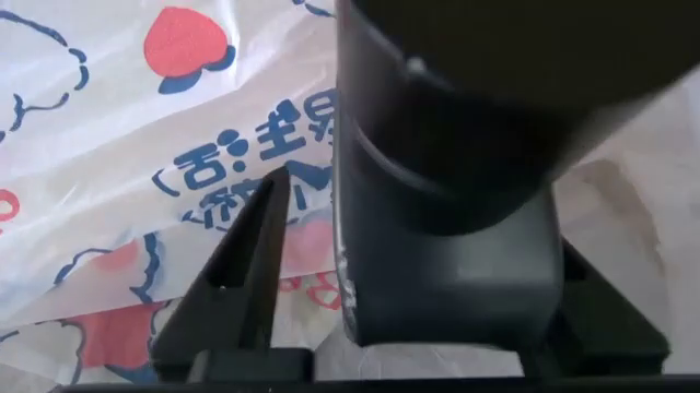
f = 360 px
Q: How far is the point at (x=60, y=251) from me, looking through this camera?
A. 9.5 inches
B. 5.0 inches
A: B
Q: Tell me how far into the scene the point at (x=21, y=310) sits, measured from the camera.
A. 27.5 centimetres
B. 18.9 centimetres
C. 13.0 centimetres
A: C
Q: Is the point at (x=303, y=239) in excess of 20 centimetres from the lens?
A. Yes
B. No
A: B
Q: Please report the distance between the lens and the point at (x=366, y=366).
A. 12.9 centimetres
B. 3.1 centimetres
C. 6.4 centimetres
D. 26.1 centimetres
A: A
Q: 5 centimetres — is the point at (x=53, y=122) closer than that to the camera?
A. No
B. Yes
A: A
